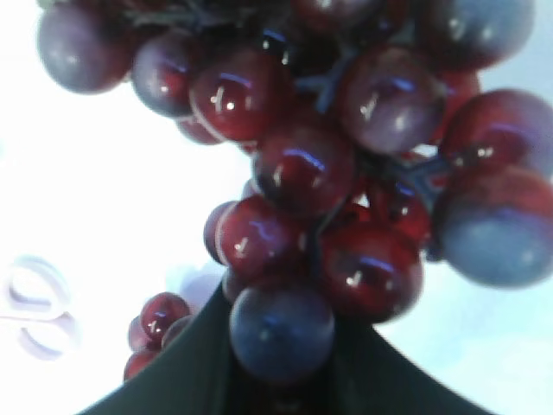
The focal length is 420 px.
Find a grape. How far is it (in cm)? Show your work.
Position in the image: (281, 324)
Opposite edges: (230, 335), (333, 335)
Size in the image = 333 − 230 = 103 px
Physical size ≈ 1.8 cm
Distance from the camera = focal length × physical size ÷ size in the image = 420 × 1.8 ÷ 103 = 7.3 cm
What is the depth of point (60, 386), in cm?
21.2
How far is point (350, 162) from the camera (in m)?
0.08
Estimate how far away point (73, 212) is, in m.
0.17
